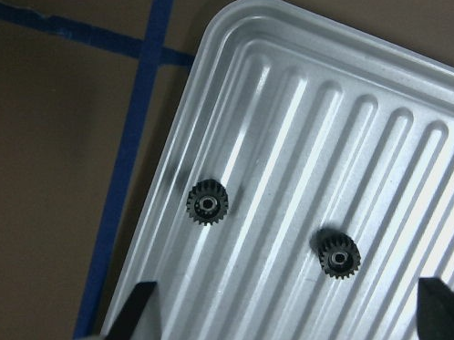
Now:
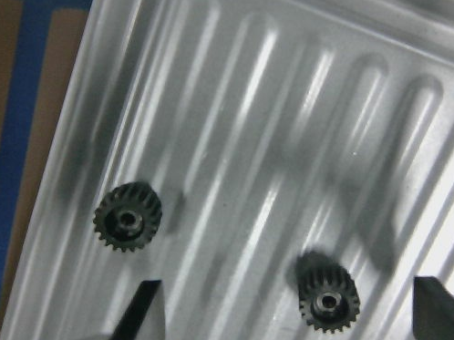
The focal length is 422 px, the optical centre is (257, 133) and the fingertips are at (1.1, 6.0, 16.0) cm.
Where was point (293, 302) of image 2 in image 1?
[314, 260]
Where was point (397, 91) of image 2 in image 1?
[384, 118]
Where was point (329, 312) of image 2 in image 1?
[340, 265]
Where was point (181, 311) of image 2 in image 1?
[238, 268]
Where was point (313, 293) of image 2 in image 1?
[329, 251]
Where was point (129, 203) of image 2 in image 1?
[210, 193]
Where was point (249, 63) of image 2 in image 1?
[288, 100]
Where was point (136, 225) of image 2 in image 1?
[213, 207]
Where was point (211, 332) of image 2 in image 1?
[257, 282]
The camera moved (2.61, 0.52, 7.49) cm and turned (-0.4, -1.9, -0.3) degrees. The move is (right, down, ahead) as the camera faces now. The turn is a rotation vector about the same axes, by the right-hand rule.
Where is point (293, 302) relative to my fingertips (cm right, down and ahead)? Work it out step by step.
In image 1: (314, 260)
Lens distortion: small
Corrected for the turn = (314, 260) rotated by (0.4, 1.9, 0.3) degrees = (328, 258)
Parallax in y = 258 - 302 = -44 px
Pixels from centre = 258 - 133 = 125 px
Depth = (focal length · move down - pixels from centre · move ahead) / parallax = (422 · 0.52 - 125 · 7.49) / (-44) = (219.44 - 936.25) / (-44) = -716.81 / (-44) = 16.3 cm
Right of the camera = (x - centre x) · depth / focal length = (293 - 257) · 16.3 / 422 = 1.4 cm
Down from the camera = (y - centre y) · depth / focal length = (302 - 133) · 16.3 / 422 = 6.5 cm
From the fingertips = (right, down, depth) - fingertips = (1.4, 6.5, 16.3) - (1.1, 6.0, 16.0) = (0.3, 0.5, 0.3) cm
Between the fingers? yes
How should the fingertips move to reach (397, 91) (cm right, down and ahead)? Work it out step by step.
In image 1: (384, 118)
Lens distortion: small
Corrected for the turn = (384, 118) rotated by (0.4, 1.9, 0.3) degrees = (400, 116)
Parallax in y = 116 - 91 = 25 px
Pixels from centre = 116 - 133 = -17 px
Depth = (focal length · move down - pixels from centre · move ahead) / parallax = (422 · 0.52 - (-17) · 7.49) / 25 = (219.44 - (-127.33)) / 25 = 346.77 / 25 = 13.9 cm
Right of the camera = (x - centre x) · depth / focal length = (397 - 257) · 13.9 / 422 = 4.6 cm
Down from the camera = (y - centre y) · depth / focal length = (91 - 133) · 13.9 / 422 = -1.4 cm
From the fingertips = (right, down, depth) - fingertips = (4.6, -1.4, 13.9) - (1.1, 6.0, 16.0) = (3.5, -7.4, -2.1) cm
Between the fingers? no
